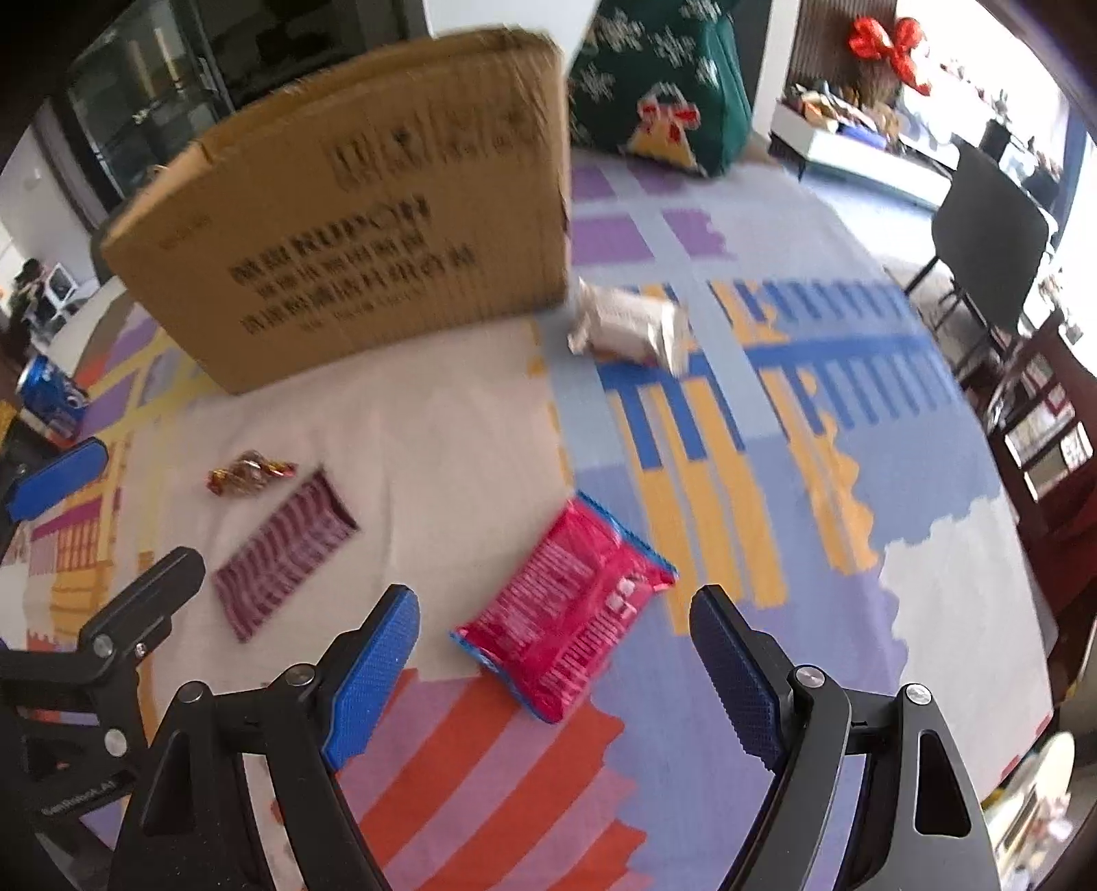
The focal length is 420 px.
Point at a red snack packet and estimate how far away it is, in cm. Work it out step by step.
Location: (566, 621)
Edge pixels: (519, 568), (612, 648)
Apparent span = √((612 - 519)² + (648 - 568)²) = 123 px
True span ≈ 4.8 cm
Distance from the camera = focal length × true span / apparent span = 420 × 4.8 / 123 = 16.4 cm
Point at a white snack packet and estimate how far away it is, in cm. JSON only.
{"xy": [628, 324], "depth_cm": 19.6}
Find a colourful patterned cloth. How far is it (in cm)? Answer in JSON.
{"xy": [789, 446], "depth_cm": 19.5}
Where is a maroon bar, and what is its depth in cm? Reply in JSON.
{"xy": [285, 549], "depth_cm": 17.6}
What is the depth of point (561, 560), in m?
0.163
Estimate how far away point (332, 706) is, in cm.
6.3
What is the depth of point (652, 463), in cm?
19.4
